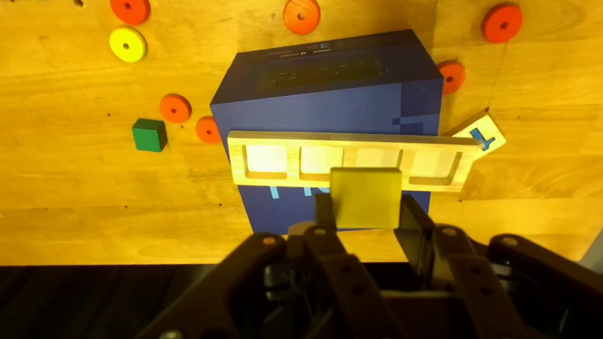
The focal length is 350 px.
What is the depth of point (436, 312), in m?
0.090
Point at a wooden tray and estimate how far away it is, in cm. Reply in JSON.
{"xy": [293, 160], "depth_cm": 31.0}
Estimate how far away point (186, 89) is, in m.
0.414
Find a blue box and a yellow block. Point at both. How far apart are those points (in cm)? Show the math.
Blue box: pixel (325, 110), depth: about 29.0 cm
Yellow block: pixel (367, 195), depth: about 16.2 cm
Offset in the image plane: about 6.3 cm
Depth offset = 29.0 - 16.2 = 12.8 cm
Total distance = sqrt(offset in the image plane^2 + depth offset^2) = sqrt(6.3^2 + 12.8^2) = 14.3 cm
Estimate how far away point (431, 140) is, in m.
0.295
